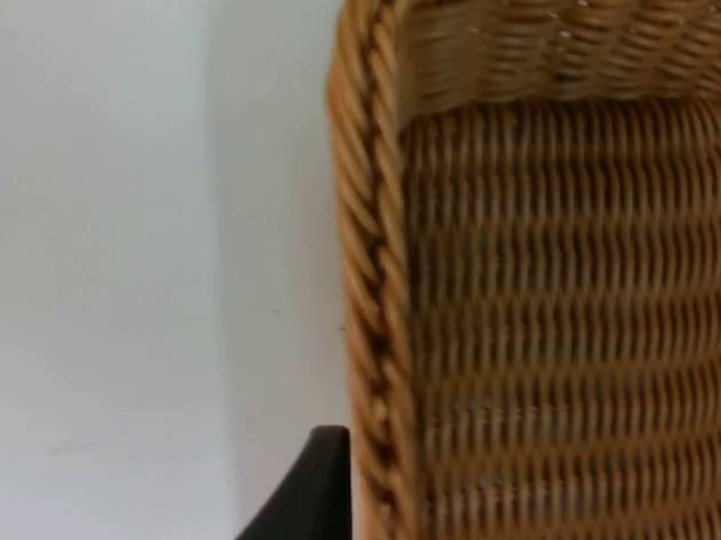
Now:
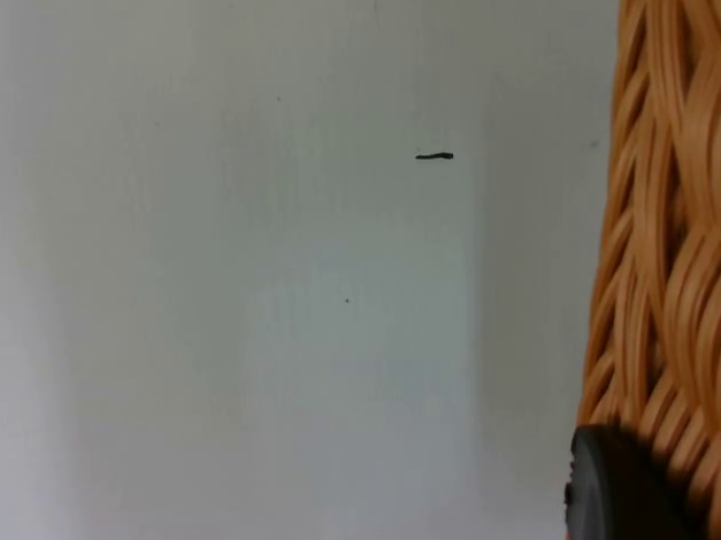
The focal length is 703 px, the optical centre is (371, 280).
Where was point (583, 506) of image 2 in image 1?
on the gripper
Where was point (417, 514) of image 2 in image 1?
out of view
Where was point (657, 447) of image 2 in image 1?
moved
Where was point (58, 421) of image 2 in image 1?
out of view
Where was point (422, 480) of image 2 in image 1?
out of view
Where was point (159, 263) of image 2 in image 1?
out of view
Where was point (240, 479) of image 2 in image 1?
out of view
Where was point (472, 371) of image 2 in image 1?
out of view
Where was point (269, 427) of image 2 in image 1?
out of view
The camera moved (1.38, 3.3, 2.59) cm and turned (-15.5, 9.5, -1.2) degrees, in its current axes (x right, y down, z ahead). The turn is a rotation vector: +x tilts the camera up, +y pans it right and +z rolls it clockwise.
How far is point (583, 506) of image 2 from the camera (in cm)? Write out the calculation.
Same point in image 1: it moves with the camera, so can't triangulate
Depth ≈ 11.6 cm
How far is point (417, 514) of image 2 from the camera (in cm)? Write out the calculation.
Same point in image 1: out of view, so can't triangulate
Depth ≈ 26.8 cm
